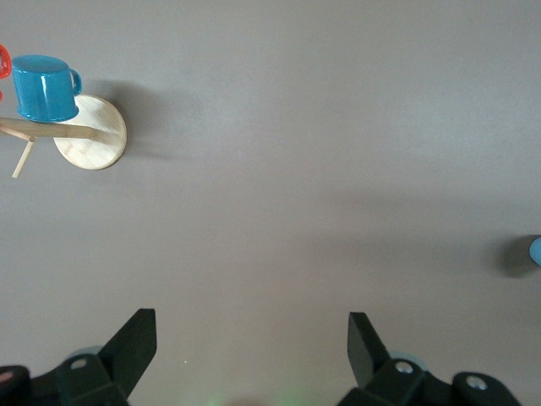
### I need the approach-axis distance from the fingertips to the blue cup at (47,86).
That'd be 11.1 in.

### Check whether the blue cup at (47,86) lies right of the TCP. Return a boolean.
false

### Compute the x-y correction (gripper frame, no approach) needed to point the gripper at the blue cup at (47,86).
Move 11.3 in left and 7.7 in up.

